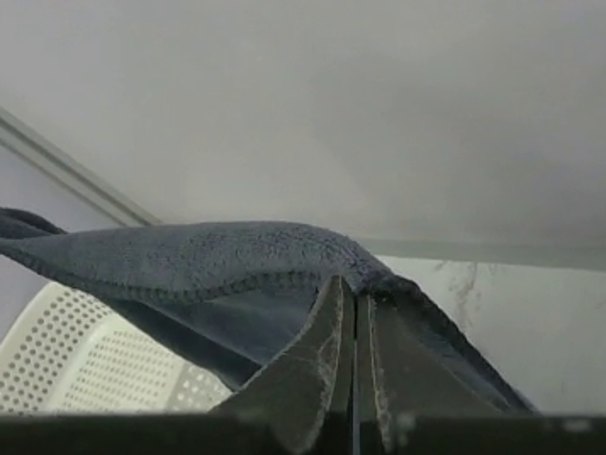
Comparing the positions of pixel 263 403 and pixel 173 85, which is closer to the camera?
pixel 263 403

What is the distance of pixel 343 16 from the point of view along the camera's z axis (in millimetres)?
383

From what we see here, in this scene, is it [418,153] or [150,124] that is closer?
[418,153]

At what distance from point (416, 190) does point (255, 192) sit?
0.669 ft

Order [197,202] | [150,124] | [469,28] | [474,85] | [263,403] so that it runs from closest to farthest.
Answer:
[263,403] < [469,28] < [474,85] < [150,124] < [197,202]

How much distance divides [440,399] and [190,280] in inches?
5.13

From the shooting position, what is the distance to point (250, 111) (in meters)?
0.532

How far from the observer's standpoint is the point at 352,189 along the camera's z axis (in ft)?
1.878

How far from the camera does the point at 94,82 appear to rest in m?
0.613

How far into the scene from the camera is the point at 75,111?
0.692m

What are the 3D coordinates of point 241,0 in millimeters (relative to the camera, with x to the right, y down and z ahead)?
(-38, -141, 414)

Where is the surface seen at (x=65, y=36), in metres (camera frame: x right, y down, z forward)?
(-0.195, -0.158, 0.561)

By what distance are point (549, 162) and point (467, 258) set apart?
0.156 metres

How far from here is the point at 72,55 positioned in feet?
1.923

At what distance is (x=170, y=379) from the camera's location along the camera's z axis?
0.717 metres

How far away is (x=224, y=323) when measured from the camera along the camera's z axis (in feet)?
0.744

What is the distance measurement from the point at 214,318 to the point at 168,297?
2.2cm

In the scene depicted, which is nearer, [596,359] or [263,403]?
[263,403]

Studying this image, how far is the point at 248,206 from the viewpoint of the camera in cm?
71.5

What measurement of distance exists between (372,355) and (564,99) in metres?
0.306

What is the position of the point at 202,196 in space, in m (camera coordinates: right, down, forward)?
(-0.109, -0.035, 0.746)

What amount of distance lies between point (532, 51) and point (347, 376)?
29.5cm

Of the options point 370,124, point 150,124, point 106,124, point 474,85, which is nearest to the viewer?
point 474,85
